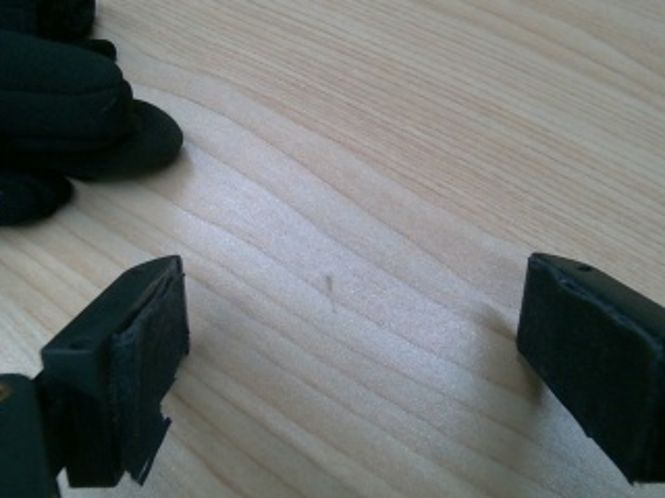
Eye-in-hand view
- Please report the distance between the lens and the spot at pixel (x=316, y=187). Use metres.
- 0.125 m
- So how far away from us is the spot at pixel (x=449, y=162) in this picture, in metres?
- 0.132 m
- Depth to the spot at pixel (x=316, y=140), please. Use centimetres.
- 13.4 cm
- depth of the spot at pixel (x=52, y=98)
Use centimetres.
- 10.3 cm
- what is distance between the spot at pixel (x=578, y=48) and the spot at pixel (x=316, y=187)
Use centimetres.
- 10.9 cm
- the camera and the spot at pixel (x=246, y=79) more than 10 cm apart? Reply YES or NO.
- YES
